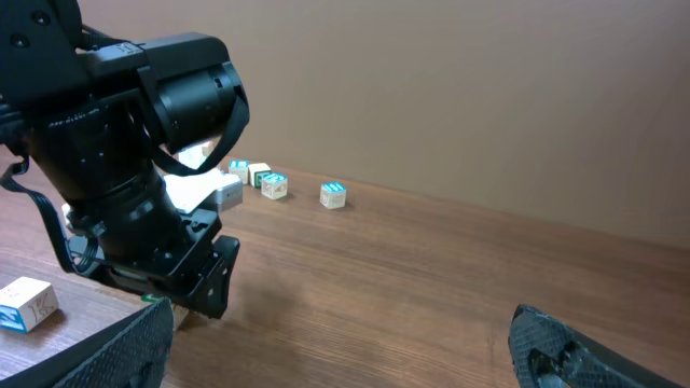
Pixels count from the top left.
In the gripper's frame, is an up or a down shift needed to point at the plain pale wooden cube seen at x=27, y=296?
down
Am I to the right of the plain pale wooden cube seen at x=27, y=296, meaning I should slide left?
Yes
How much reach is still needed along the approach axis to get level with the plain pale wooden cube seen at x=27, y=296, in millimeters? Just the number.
151
